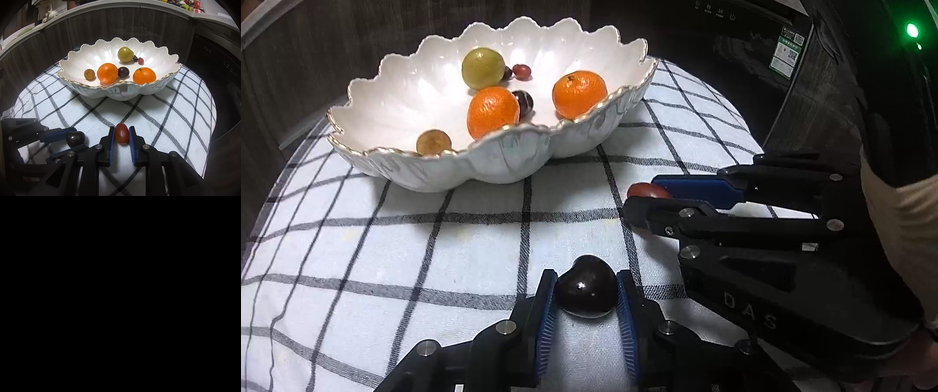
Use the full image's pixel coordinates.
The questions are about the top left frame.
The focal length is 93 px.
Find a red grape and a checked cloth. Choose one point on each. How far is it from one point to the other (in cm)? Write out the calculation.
Red grape: at (122, 133), depth ≈ 11.2 cm
Checked cloth: at (173, 120), depth ≈ 14.0 cm
Offset in the image plane ≈ 8.8 cm
Depth offset = 14.0 − 11.2 = 2.8 cm
Distance = √(offset in the image plane² + depth offset²) = √(8.8² + 2.8²) = 9.2 cm
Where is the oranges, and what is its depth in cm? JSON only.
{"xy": [107, 73], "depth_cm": 16.8}
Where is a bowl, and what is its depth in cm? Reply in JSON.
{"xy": [120, 94], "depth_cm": 12.1}
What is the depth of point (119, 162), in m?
0.103
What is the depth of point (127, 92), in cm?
11.5
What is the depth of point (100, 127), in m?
0.139
